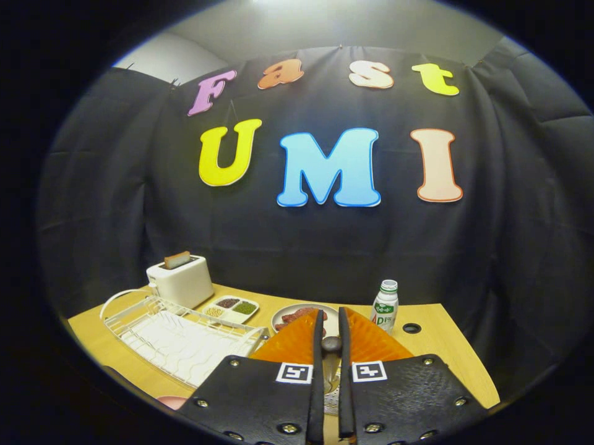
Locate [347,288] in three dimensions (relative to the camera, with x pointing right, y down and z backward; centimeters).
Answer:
(16.0, 25.0, -62.0)

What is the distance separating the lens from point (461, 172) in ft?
1.602

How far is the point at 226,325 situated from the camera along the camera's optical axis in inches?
17.88

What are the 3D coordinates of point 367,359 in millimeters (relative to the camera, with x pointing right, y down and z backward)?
(28, 71, -67)

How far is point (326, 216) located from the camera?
63.4 centimetres

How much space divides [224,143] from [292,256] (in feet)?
1.958

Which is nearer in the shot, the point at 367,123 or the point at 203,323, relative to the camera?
the point at 203,323

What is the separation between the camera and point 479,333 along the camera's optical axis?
1.386ft

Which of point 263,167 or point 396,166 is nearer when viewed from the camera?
point 396,166

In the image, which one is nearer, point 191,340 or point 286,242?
point 191,340

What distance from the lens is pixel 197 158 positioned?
79.1cm

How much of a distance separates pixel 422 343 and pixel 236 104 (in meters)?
1.191

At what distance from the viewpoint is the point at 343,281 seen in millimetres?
624

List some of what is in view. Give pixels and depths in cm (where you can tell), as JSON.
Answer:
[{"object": "spoon", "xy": [331, 358]}, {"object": "wooden table", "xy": [457, 352], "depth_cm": 25.0}]

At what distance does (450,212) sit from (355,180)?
0.337 metres

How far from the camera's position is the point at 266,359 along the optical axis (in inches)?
2.89

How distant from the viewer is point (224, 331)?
43.0cm

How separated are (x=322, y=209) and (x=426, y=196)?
0.338 m
